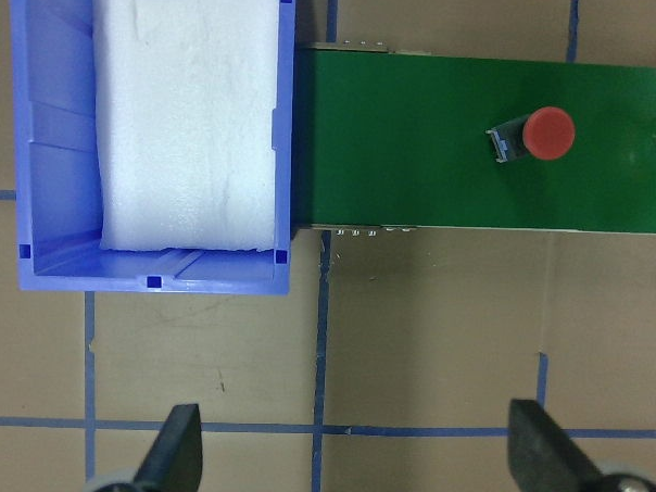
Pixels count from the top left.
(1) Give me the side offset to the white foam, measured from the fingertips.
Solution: Left by 13.0 centimeters.
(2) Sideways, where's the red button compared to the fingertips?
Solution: Right by 17.0 centimeters.
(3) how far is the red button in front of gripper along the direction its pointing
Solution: Approximately 24.5 centimeters.
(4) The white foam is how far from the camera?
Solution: Approximately 46.2 centimeters.
